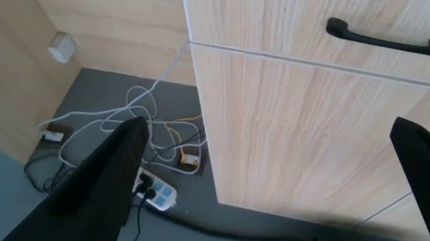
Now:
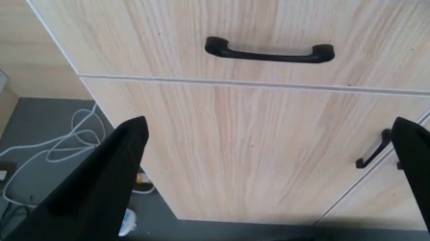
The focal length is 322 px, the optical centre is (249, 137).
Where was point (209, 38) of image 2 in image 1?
[330, 19]
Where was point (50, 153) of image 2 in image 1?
[104, 122]
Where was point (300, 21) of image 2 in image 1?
[428, 11]
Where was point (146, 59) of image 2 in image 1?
[262, 33]
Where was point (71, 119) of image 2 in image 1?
[126, 94]
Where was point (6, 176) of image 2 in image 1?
[62, 138]
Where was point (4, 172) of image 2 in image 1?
[61, 134]
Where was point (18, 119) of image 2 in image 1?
[79, 87]
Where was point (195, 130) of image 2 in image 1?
[277, 111]
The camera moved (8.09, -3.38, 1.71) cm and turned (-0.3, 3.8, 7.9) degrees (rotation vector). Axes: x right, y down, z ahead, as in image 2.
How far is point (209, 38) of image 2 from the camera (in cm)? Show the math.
In image 1: (330, 19)
Lens distortion: small
Corrected for the turn = (330, 19) rotated by (0.3, -3.8, -7.9) degrees = (291, 10)
Disparity in x = 291 − 209 = 82 px
Pixels from centre = 291 − 249 = 42 px
Depth = (focal length × move right − pixels from centre × move ahead) / disparity = (322 × 8.09 − 42 × 1.71) / 82 = (2604.98 − 71.82) / 82 = 2533.16 / 82 = 30.9 cm
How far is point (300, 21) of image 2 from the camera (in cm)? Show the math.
In image 1: (428, 11)
Lens distortion: small
Corrected for the turn = (428, 11) rotated by (0.3, -3.8, -7.9) degrees = (383, -8)
Disparity in x = 383 − 300 = 83 px
Pixels from centre = 383 − 249 = 134 px
Depth = (focal length × move right − pixels from centre × move ahead) / disparity = (322 × 8.09 − 134 × 1.71) / 83 = (2604.98 − 229.14) / 83 = 2375.84 / 83 = 28.6 cm
